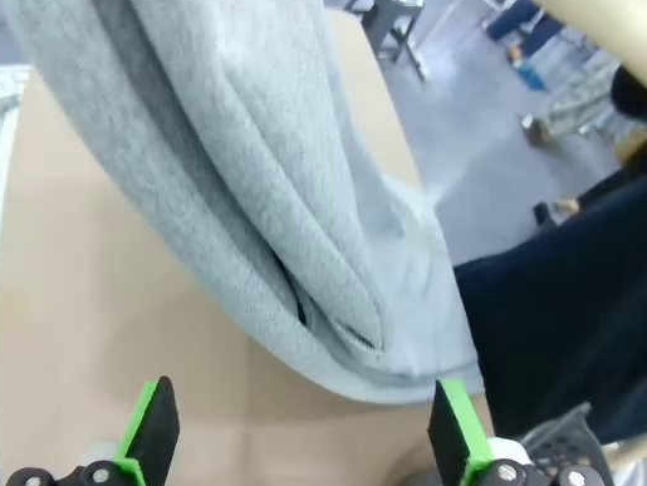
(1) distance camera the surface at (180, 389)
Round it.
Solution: About 43 cm.
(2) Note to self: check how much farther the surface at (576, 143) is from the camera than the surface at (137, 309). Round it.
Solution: I'd say 251 cm.
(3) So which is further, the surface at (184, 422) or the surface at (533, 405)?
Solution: The surface at (533, 405), I'd say.
